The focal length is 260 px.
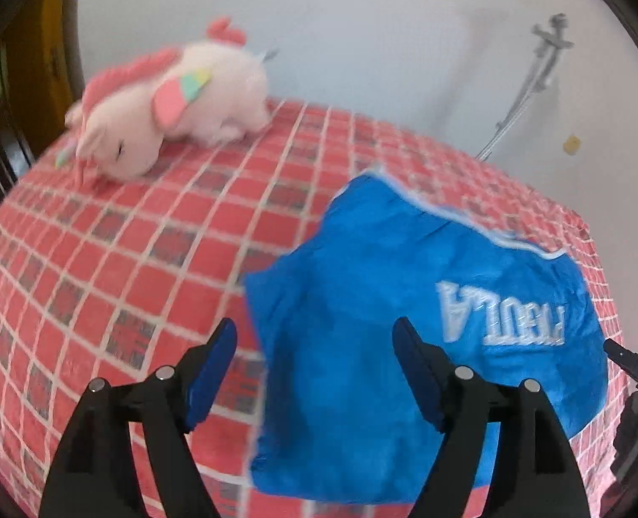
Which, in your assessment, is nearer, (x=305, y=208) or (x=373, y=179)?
(x=373, y=179)

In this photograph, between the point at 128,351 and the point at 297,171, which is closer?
the point at 128,351

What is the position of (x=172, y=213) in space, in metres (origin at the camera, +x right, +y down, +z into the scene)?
(-0.157, -0.049, 0.244)

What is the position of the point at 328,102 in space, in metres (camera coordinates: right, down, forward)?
(0.034, -0.549, 0.790)

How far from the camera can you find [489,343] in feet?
0.610

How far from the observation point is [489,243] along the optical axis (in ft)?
0.801

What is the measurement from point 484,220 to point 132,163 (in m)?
0.504

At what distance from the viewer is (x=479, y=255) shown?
23.0 centimetres

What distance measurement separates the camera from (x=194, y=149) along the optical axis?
1.026 feet

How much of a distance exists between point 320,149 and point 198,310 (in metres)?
0.280

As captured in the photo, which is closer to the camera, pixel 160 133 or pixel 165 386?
pixel 165 386

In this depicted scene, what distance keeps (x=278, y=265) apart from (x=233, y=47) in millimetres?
316

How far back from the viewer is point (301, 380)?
0.464 feet

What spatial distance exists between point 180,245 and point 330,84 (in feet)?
2.586

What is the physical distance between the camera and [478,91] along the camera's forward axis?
0.633 metres

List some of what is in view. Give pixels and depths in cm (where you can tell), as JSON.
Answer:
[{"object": "red checked bedspread", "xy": [115, 250], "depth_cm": 20.4}, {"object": "blue jacket", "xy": [376, 326]}]

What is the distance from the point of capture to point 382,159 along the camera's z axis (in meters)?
0.375

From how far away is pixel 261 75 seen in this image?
0.965 ft
